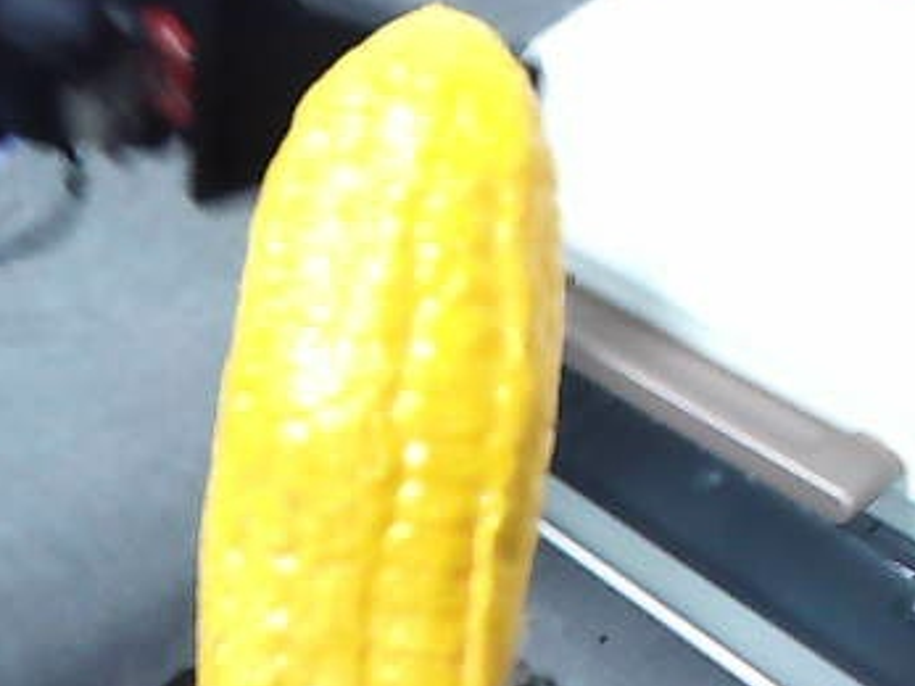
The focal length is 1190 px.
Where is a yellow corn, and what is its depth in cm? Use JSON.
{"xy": [383, 478], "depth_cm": 10.8}
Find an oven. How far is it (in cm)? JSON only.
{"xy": [860, 215], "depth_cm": 37.1}
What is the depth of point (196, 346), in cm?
68.1
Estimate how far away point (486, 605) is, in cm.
11.1
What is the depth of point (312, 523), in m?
0.109
